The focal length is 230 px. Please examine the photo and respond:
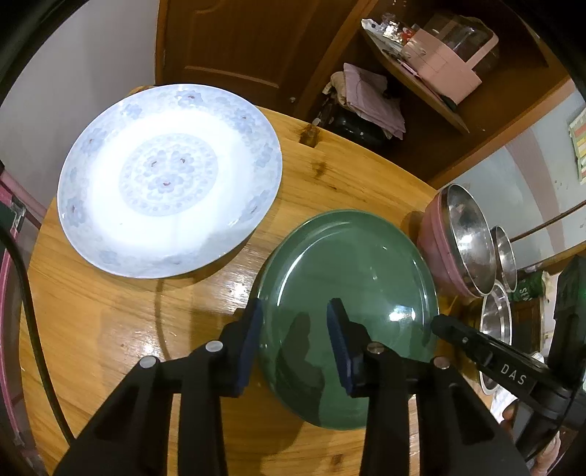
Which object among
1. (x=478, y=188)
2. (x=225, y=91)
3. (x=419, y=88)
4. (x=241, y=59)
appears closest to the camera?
(x=225, y=91)

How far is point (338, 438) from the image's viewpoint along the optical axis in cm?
13.5

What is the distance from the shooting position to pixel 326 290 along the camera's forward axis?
0.529 feet

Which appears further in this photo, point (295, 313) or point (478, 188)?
point (478, 188)

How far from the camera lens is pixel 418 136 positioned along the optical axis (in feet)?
2.115

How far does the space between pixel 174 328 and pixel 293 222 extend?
0.396 feet

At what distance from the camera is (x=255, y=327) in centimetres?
9.7

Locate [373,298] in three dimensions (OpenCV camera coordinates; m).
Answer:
(0.067, 0.041, 0.173)

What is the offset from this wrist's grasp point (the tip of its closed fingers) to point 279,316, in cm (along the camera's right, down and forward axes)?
(-0.7, 1.0, 1.2)

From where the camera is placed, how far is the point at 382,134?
74.9cm

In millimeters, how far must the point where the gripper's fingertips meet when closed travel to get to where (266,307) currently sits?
17

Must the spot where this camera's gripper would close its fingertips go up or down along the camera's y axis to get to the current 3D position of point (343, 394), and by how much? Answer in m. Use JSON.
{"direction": "down", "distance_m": 0.076}

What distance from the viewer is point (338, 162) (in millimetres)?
224

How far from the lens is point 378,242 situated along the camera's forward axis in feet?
0.610

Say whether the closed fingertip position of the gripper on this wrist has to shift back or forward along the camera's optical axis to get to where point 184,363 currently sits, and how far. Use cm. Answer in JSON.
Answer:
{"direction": "back", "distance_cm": 6.1}

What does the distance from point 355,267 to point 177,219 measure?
5.47 inches

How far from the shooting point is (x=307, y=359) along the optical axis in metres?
0.141

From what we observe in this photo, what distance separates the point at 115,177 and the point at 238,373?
170 millimetres

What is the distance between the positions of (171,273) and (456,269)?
213 mm

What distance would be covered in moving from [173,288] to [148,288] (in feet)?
0.061

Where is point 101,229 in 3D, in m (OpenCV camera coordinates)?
(-0.132, -0.013, 0.114)

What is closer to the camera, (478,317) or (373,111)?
(478,317)

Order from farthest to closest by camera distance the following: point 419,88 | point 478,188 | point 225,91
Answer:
1. point 478,188
2. point 419,88
3. point 225,91

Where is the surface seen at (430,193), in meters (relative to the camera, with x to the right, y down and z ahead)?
(0.204, -0.081, 0.279)

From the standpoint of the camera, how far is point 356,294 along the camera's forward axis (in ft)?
0.557

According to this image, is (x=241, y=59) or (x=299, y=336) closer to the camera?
(x=299, y=336)

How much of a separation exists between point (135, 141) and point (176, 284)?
0.131 meters
